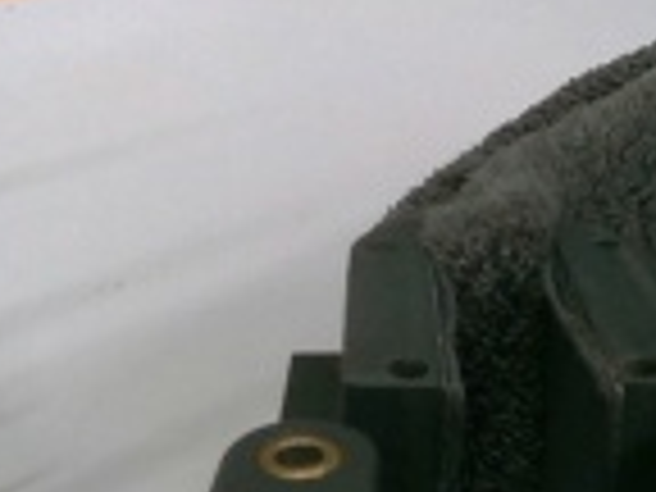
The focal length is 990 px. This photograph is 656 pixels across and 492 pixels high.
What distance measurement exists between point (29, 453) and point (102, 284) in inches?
2.63

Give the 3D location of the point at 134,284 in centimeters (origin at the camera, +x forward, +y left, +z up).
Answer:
(31.4, 6.0, -1.2)

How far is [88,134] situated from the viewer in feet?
1.21

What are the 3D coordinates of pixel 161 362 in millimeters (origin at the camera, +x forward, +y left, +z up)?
(291, 48, -34)

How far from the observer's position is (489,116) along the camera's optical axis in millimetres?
433

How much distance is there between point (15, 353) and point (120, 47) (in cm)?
17.6

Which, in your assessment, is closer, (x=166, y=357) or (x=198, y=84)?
(x=166, y=357)

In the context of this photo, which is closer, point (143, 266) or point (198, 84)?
point (143, 266)

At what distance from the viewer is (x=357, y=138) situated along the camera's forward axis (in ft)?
1.32

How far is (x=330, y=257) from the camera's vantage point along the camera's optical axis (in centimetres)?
34.0

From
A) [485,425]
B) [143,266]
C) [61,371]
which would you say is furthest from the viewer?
[143,266]

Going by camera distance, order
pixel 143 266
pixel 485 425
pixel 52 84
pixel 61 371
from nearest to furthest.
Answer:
pixel 485 425, pixel 61 371, pixel 143 266, pixel 52 84

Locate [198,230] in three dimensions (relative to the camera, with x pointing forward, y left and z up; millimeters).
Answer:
(339, 44, 6)

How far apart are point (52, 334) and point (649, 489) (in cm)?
24.9

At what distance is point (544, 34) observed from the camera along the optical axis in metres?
0.51

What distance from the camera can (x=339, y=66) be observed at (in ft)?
1.46

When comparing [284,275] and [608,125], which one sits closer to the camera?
[608,125]

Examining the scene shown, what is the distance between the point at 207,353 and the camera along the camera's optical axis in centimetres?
29.8

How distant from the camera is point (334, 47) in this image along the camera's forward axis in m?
0.46

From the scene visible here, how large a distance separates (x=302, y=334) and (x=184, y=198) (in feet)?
0.25

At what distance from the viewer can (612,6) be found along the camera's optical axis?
0.55 metres

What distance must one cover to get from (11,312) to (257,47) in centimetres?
19.1

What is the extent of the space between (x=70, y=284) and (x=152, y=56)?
0.14 meters
